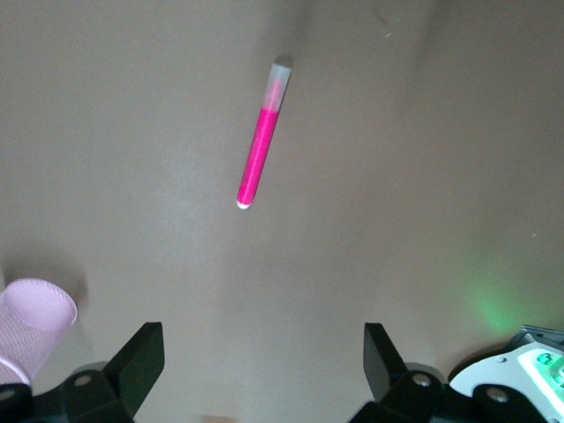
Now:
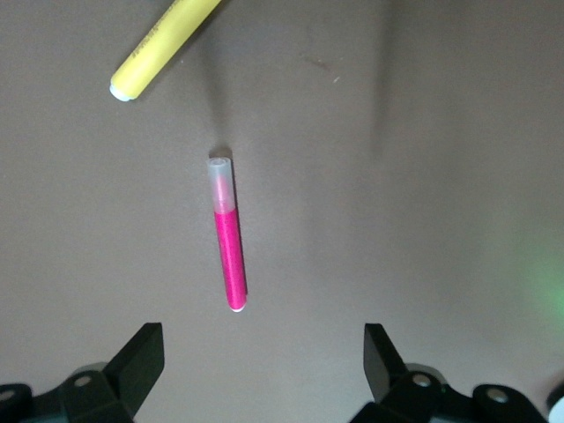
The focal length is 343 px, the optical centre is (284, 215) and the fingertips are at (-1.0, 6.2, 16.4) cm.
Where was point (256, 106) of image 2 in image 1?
[325, 36]
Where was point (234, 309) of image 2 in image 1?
[241, 205]
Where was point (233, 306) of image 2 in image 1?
[241, 201]
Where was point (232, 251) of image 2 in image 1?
[262, 147]
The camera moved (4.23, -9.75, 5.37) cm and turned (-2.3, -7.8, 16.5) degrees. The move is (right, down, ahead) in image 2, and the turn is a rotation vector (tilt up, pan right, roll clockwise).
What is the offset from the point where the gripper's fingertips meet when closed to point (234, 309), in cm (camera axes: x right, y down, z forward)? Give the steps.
Same point in image 1: (241, 205)
Lens distortion: small
With the camera's turn undone = (241, 205) rotated by (2.3, 7.8, -16.5) degrees = (284, 197)
Parallax in y = 197 - 309 = -112 px
Pixels from centre = 197 - 215 = -18 px
Depth = (focal length * move down - pixels from centre * move ahead) / parallax = (343 * (-9.75) - (-18) * 5.37) / (-112) = (-3344.25 - (-96.66)) / (-112) = -3247.59 / (-112) = 29.0 cm
Right of the camera = (x - centre x) * depth / focal length = (234 - 284) * 29.0 / 343 = -4.2 cm
Down from the camera = (y - centre y) * depth / focal length = (309 - 215) * 29.0 / 343 = 7.9 cm
From the fingertips = (right, down, depth) - fingertips = (-4.2, 7.9, 29.0) - (-1.0, 6.2, 16.4) = (-3.2, 1.7, 12.6) cm
Between the fingers? no
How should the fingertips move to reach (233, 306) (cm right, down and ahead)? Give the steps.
Same point in image 1: (241, 201)
Lens distortion: small
With the camera's turn undone = (241, 201) rotated by (2.3, 7.8, -16.5) degrees = (283, 194)
Parallax in y = 194 - 306 = -112 px
Pixels from centre = 194 - 215 = -21 px
Depth = (focal length * move down - pixels from centre * move ahead) / parallax = (343 * (-9.75) - (-21) * 5.37) / (-112) = (-3344.25 - (-112.77)) / (-112) = -3231.48 / (-112) = 28.9 cm
Right of the camera = (x - centre x) * depth / focal length = (233 - 284) * 28.9 / 343 = -4.3 cm
Down from the camera = (y - centre y) * depth / focal length = (306 - 215) * 28.9 / 343 = 7.7 cm
From the fingertips = (right, down, depth) - fingertips = (-4.3, 7.7, 28.9) - (-1.0, 6.2, 16.4) = (-3.3, 1.5, 12.5) cm
Between the fingers? no
